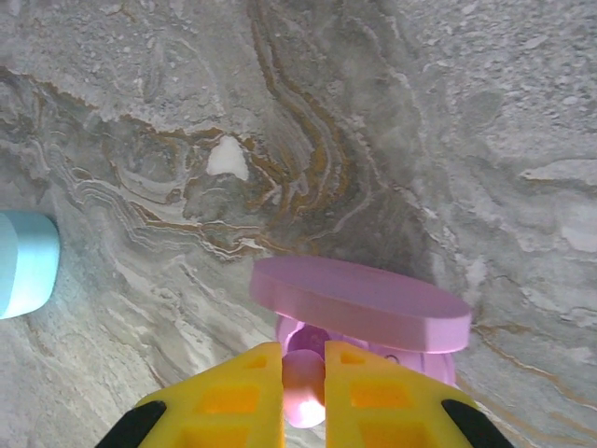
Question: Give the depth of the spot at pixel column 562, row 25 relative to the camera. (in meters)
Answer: about 0.106 meters

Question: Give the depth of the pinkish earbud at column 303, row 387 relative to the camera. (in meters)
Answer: about 0.087 meters

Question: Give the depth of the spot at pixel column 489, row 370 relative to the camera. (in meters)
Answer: about 0.117 meters

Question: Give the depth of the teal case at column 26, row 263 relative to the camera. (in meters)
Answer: about 0.184 meters

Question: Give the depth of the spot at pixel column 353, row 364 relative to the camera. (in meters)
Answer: about 0.080 meters

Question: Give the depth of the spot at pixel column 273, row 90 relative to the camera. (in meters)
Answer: about 0.145 meters

